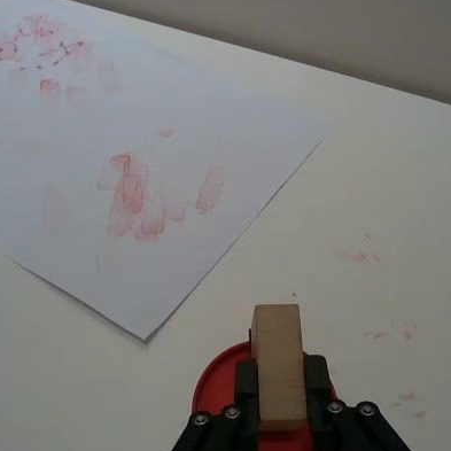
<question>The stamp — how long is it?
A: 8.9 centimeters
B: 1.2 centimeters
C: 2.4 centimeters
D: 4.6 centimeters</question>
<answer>D</answer>
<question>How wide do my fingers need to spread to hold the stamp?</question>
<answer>1.7 centimeters</answer>
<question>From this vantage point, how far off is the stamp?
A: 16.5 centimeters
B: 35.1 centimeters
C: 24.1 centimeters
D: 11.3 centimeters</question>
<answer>A</answer>
